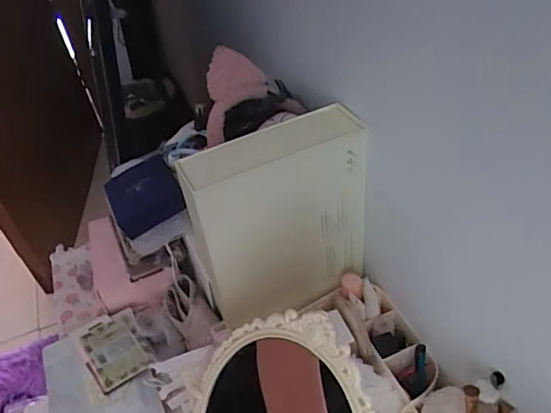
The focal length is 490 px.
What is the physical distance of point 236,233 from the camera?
538 millimetres

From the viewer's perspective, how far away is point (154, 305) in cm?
71.3

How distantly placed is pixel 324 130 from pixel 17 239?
38.85 inches

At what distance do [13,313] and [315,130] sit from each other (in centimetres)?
171.5

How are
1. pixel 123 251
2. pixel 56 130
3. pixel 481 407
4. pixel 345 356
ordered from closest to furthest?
1. pixel 345 356
2. pixel 481 407
3. pixel 123 251
4. pixel 56 130

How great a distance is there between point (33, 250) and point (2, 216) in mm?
104

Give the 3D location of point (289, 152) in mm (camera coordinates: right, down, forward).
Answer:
(13, -50, 460)

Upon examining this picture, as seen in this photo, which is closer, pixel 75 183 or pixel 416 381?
pixel 416 381

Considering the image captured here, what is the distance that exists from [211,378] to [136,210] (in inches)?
13.24

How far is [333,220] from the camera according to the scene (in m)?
0.550

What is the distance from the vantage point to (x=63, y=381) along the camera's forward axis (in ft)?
2.048

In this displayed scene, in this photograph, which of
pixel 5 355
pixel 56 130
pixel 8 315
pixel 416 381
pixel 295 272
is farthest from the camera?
pixel 8 315

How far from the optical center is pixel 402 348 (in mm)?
534

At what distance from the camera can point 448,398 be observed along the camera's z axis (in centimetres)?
45.4

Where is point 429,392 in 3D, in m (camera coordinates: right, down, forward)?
(0.151, 0.182, 0.481)

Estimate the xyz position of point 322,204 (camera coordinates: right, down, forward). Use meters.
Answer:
(0.050, -0.002, 0.530)

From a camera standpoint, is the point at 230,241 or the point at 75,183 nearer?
the point at 230,241

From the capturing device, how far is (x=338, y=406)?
70.2 centimetres

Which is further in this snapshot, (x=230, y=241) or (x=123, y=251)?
(x=123, y=251)

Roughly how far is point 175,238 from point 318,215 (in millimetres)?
216

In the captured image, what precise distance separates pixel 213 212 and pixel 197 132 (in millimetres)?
152

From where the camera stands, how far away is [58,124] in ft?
3.623

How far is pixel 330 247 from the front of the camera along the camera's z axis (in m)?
0.576
